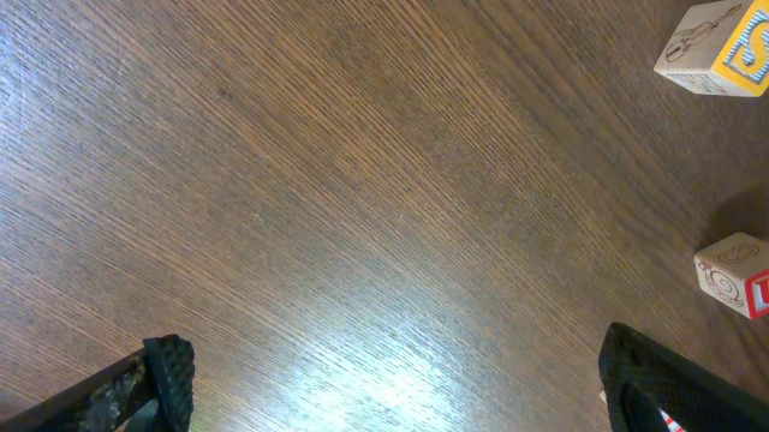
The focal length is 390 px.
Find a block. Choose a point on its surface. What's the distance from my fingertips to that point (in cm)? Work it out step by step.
Where the fingertips would meet: at (381, 354), depth ≈ 9.5 cm
Block: at (733, 262), depth ≈ 21.1 cm
Forward = object depth − fingertip depth = 21.1 − 9.5 = 11.6 cm
Right of the fingertips ≈ 19.1 cm
Down from the fingertips ≈ -0.9 cm
Total distance = √(forward² + right² + down²) = √(11.6² + 19.1² + (-0.9)²) = 22.4 cm
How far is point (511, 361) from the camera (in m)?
0.240
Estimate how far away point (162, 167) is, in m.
0.174
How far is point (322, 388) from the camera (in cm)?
22.9
